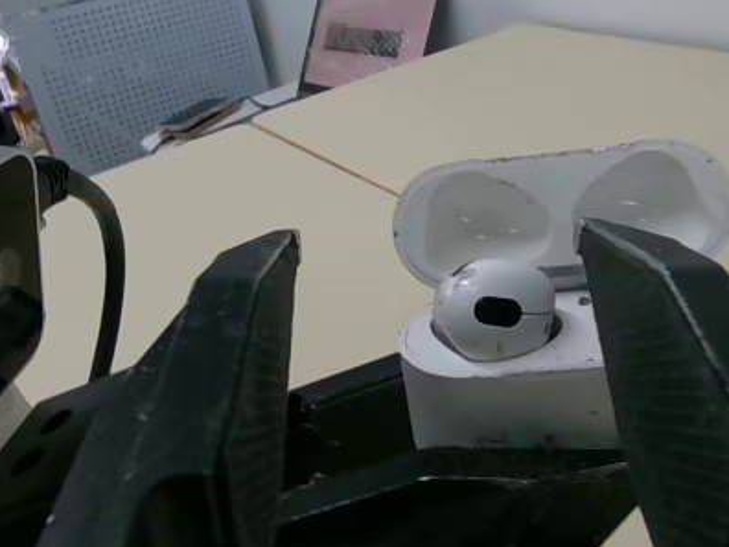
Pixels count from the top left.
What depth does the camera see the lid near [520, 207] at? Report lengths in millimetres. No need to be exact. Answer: That's 111 millimetres.
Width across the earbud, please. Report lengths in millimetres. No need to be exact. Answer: roughly 17 millimetres
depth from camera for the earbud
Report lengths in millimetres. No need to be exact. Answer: It's roughly 102 millimetres from the lens.
